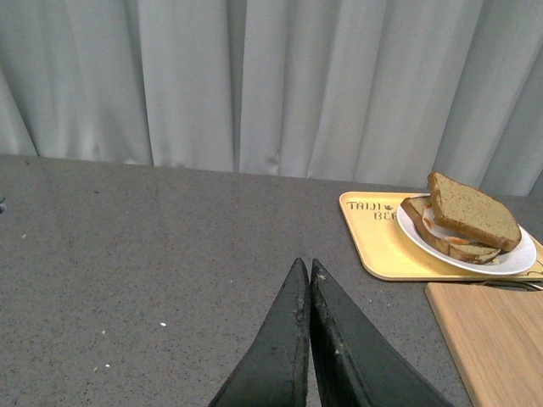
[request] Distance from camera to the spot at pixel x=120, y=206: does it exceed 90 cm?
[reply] no
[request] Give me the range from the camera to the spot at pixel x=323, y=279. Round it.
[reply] about 9 cm
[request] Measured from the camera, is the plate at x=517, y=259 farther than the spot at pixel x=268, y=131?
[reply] no
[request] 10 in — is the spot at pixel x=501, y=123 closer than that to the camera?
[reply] no
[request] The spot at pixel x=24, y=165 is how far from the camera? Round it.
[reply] about 71 cm
